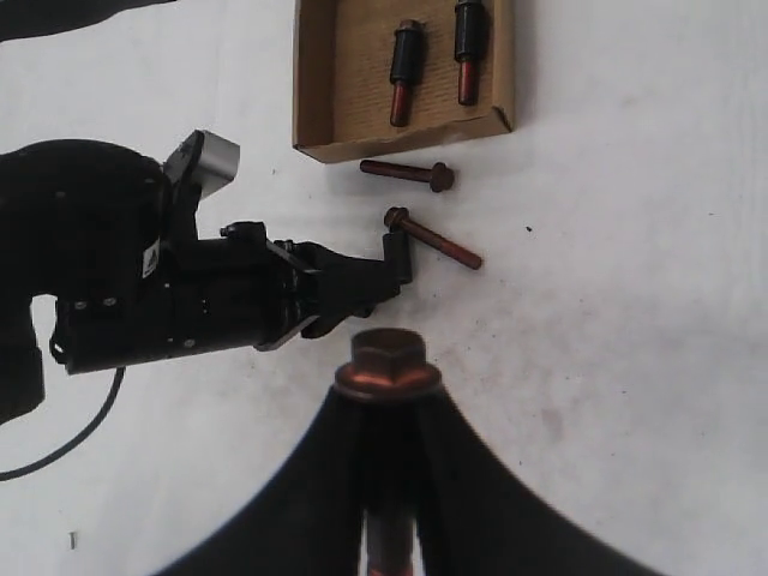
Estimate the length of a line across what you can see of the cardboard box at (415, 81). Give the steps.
Real span ≈ 15.6 cm
Endpoints: (294, 81), (513, 81)
Span in pixels = 513 − 294 = 219 px
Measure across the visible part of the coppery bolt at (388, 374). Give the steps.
Real span ≈ 1.3 cm
Endpoints: (388, 329), (388, 400)
Span in pixels = 400 − 329 = 71 px
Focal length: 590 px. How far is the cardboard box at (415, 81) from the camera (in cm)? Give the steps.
Depth = focal length × real span / span in pixels = 590 × 15.6 / 219 = 42.0 cm
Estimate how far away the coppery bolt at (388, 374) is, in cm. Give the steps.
Depth = focal length × real span / span in pixels = 590 × 1.3 / 71 = 10.8 cm
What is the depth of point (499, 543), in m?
0.065
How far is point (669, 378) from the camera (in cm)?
32.0
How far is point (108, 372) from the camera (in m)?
0.530
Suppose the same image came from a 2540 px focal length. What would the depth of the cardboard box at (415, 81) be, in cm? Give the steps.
Depth = focal length × real span / span in pixels = 2540 × 15.6 / 219 = 180.9 cm
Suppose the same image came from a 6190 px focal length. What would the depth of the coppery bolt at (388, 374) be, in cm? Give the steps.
Depth = focal length × real span / span in pixels = 6190 × 1.3 / 71 = 113.3 cm
